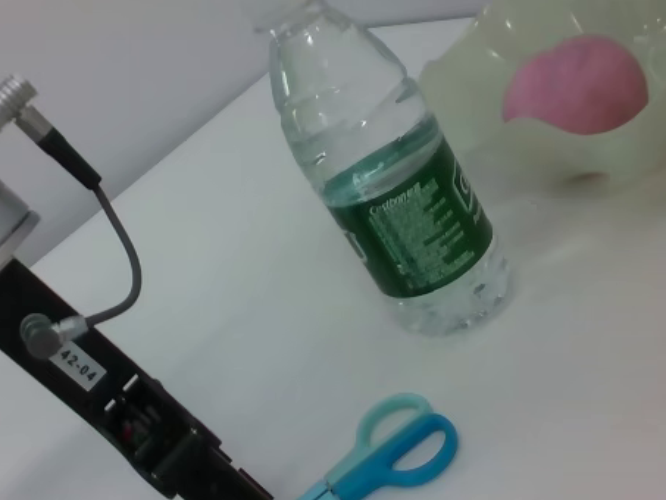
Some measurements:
Q1. How far is the surface at (294, 181) from me, looking through this camera? Round it.
A1. The range from the camera to the surface at (294, 181) is 66 centimeters.

Q2. Tell which is farther away: the scissors at (391, 463) or the surface at (194, 375).
A2. When the scissors at (391, 463) and the surface at (194, 375) are compared by camera distance, the farther is the surface at (194, 375).

Q3. Now find how far the surface at (500, 338) is from the scissors at (391, 463). Round it.
A3. Measured in 3D, the distance from the scissors at (391, 463) to the surface at (500, 338) is 8 centimeters.

Q4. How far is the surface at (108, 353) from me, looking through this camera? Round it.
A4. The surface at (108, 353) appears at a camera distance of 29 centimeters.

Q5. Straight-line distance, the surface at (108, 353) to the surface at (487, 477)? Round it.
A5. A straight line from the surface at (108, 353) to the surface at (487, 477) would be 15 centimeters long.

Q6. The surface at (449, 377) farther than the surface at (487, 477) by? Round it.
A6. Taking the surface at (487, 477) as the reference, the surface at (449, 377) is farther away by 6 centimeters.

Q7. which is deeper the surface at (500, 338) or the surface at (294, 336)
A7. Out of the surface at (500, 338) and the surface at (294, 336), the one further from the camera is the surface at (294, 336).

